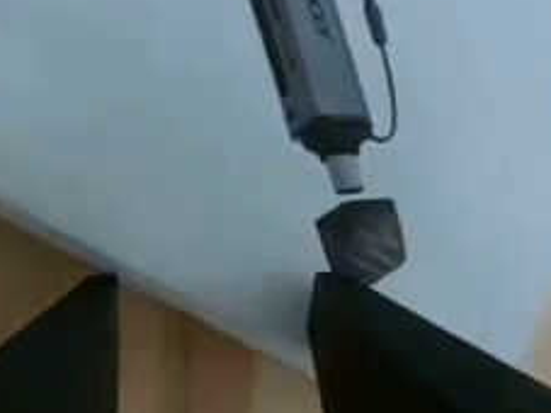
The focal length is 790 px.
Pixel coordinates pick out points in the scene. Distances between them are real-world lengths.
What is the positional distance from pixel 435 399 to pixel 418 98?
6.0 cm

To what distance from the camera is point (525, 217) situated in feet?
0.432

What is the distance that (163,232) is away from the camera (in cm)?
10.6

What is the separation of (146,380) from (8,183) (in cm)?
3.9

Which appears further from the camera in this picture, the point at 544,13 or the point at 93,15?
the point at 544,13

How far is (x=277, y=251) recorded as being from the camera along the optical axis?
0.370 ft

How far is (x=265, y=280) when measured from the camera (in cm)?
11.2

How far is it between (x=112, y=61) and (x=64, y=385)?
0.155 ft

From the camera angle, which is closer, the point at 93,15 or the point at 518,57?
the point at 93,15

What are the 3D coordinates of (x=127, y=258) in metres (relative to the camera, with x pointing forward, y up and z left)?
(0.104, -0.007, 0.020)

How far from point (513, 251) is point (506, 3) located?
1.55 inches

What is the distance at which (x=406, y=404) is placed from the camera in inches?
3.15

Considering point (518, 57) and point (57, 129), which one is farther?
point (518, 57)

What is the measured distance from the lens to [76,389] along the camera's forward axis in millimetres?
74

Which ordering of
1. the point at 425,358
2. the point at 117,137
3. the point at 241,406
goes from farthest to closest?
1. the point at 241,406
2. the point at 117,137
3. the point at 425,358

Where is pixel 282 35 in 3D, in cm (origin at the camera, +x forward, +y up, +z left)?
(11.3, 2.5, -0.1)

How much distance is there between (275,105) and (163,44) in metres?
0.018

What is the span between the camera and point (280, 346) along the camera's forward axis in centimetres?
11.5

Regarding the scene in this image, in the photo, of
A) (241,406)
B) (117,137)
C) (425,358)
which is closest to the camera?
(425,358)

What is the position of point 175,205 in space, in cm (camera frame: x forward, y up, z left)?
(10.6, 0.0, 1.4)

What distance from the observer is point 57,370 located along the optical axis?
74 mm

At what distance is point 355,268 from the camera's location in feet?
0.387

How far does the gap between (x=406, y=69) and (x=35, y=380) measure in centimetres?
7.5
